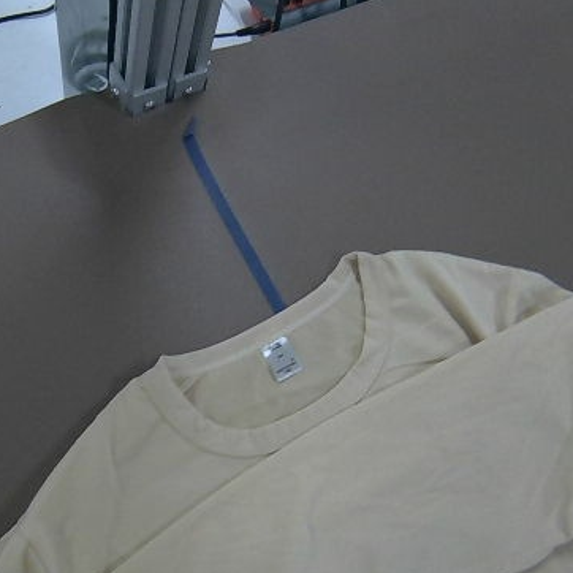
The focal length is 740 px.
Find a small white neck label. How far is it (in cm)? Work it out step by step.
Location: (279, 352)
Opposite edges: (273, 342), (291, 378)
Apparent size = √((291 - 273)² + (378 - 342)²) = 40 px
Real size ≈ 2.7 cm
Distance = focal length × real size / apparent size = 740 × 2.7 / 40 = 50.0 cm
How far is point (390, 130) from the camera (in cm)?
56.8
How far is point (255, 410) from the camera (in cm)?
48.0
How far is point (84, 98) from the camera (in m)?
0.53
